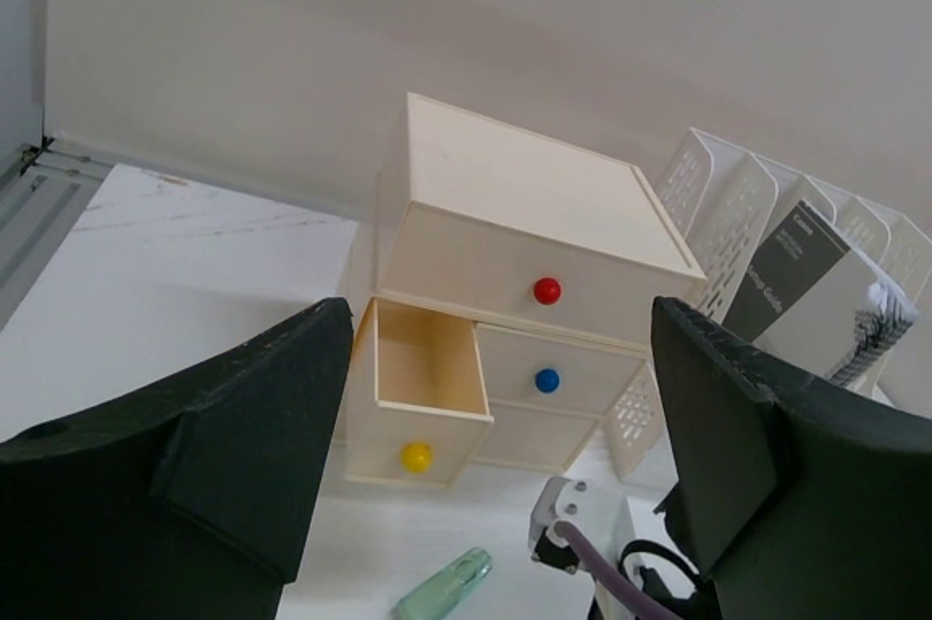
(1) Rejecting the object shown lower in the frame, which of the pale green tube or the blue knob at (546, 378) would be chosen?
Solution: the blue knob
(2) If I tell the robot to shift its gripper rightward in the camera frame, will that help it reach the pale green tube?
Solution: no
(3) Using screen coordinates where y increases downward, is the dy needed to move a cursor from the pale green tube to the blue knob at (546, 378) negative or positive?
Solution: negative
(4) Is the gripper's horizontal pixel coordinate larger or smaller than the yellow knob at (417, 454)'s, when x is measured from the left edge of the camera image?
Solution: larger
(5) From the camera's view, which way should the gripper move to reach the pale green tube: right or left?
Solution: left
